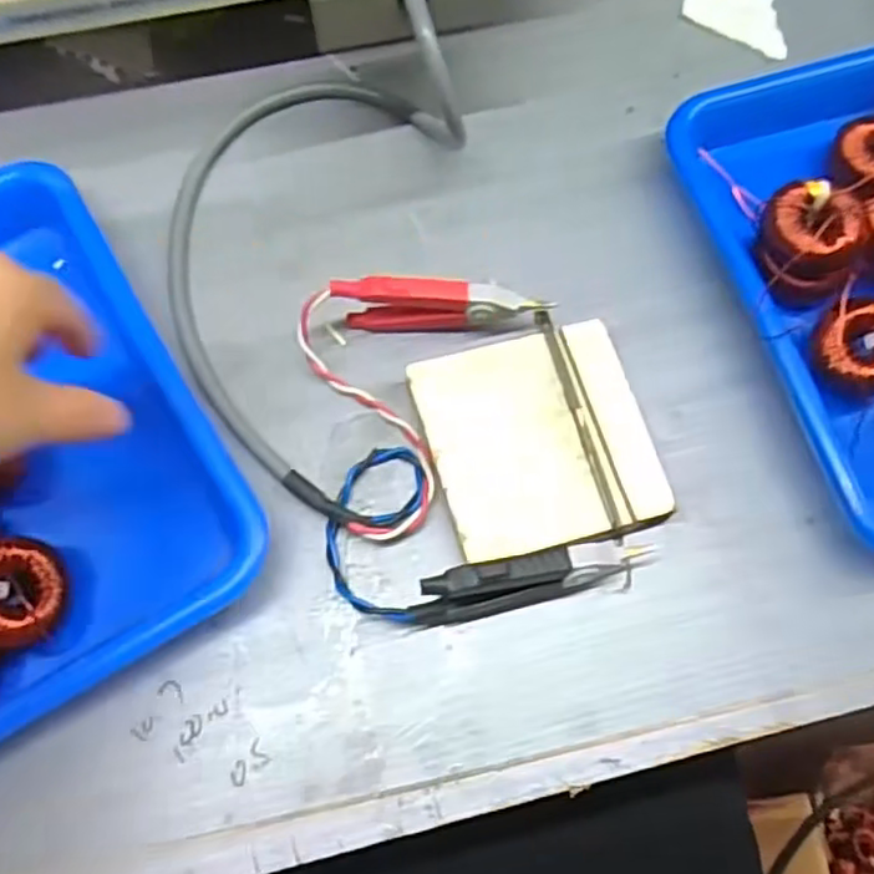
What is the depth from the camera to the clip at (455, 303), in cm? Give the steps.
Opposite edges: (333, 298), (529, 298)
True size across the view: about 9.1 cm
Size in pixels = 529 - 333 = 196 px
Focal length: about 790 px
Distance = focal length * true size / size in pixels = 790 * 9.1 / 196 = 36.7 cm
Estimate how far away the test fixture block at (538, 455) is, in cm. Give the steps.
Opposite edges: (507, 339), (574, 544)
True size across the view: about 9.7 cm
Size in pixels = sqrt((574 - 507)^2 + (544 - 339)^2) = 216 px
Distance = focal length * true size / size in pixels = 790 * 9.7 / 216 = 35.5 cm
